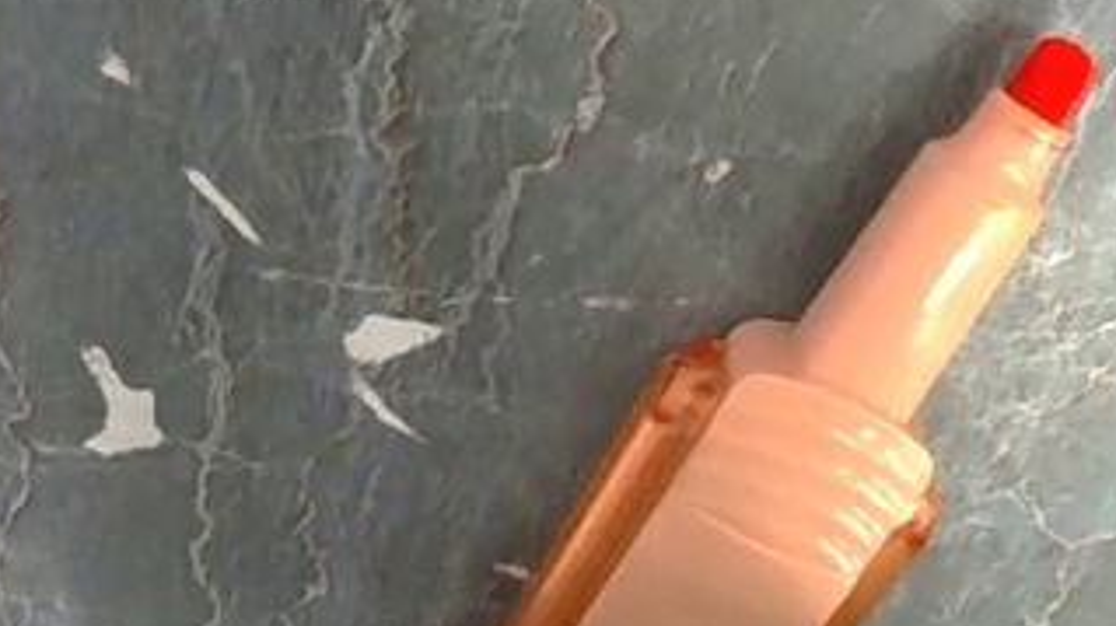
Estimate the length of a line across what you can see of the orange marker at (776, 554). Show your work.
Physical span ≈ 2.6 cm
Edge pixels: (624, 433), (859, 621)
Apparent span = √((859 - 624)² + (621 - 433)²) = 301 px
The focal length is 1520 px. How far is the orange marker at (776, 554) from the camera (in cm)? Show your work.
Distance = focal length · physical span / apparent span = 1520 · 2.6 / 301 = 13.1 cm
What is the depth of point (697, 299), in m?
0.128
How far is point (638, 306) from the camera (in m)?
0.129
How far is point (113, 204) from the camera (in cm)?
12.3
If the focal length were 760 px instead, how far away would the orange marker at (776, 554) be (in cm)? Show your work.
Distance = focal length · physical span / apparent span = 760 · 2.6 / 301 = 6.6 cm
